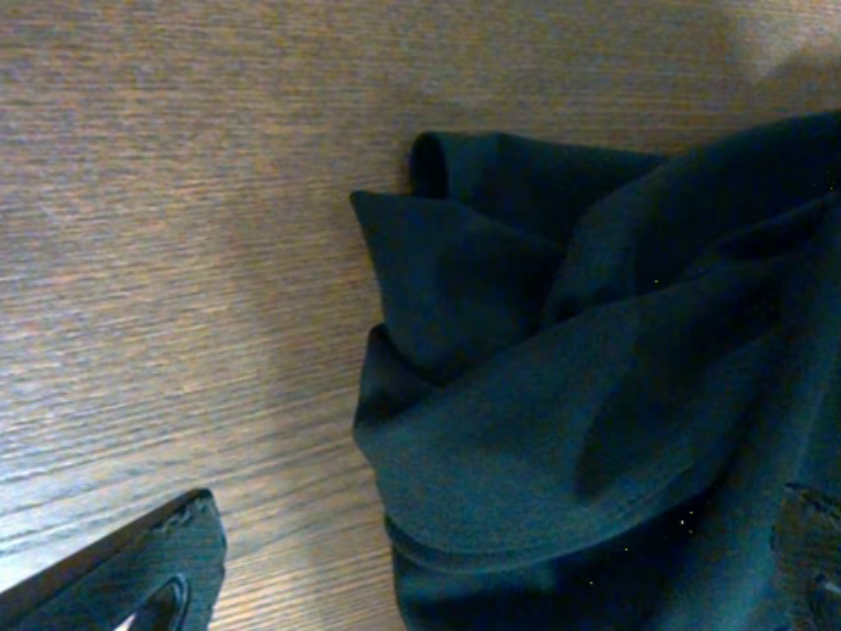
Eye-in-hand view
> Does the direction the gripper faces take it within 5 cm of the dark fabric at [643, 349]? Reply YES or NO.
YES.
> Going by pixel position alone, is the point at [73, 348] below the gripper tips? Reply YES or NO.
NO.
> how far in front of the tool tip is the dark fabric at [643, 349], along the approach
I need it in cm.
5.5 cm.
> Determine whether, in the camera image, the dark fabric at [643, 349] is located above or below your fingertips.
Above.
